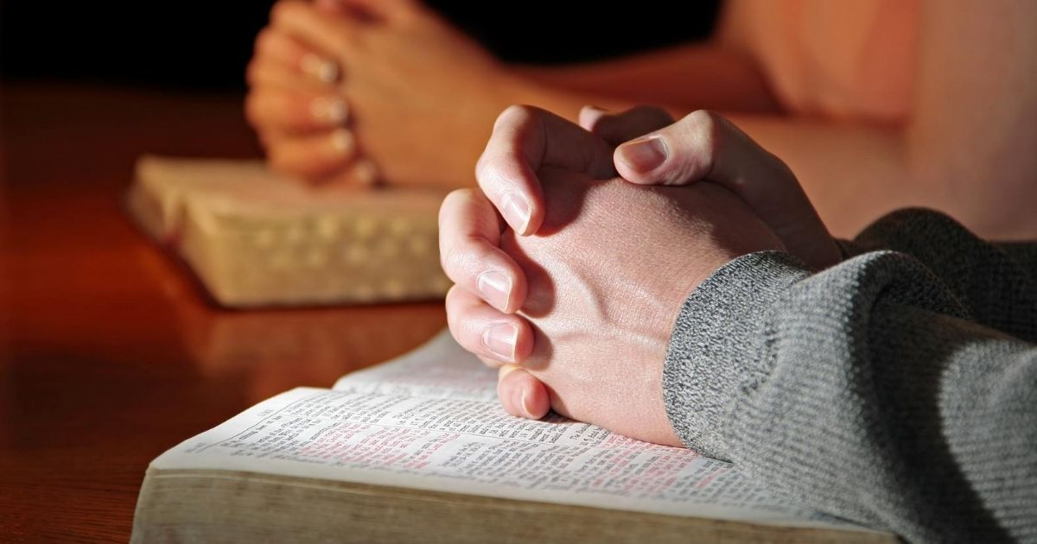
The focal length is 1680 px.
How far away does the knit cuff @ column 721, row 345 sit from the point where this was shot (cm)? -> Looking through the camera, the knit cuff @ column 721, row 345 is about 49.0 cm away.
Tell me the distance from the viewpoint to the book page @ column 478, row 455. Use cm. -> The book page @ column 478, row 455 sits 49.1 cm from the camera.
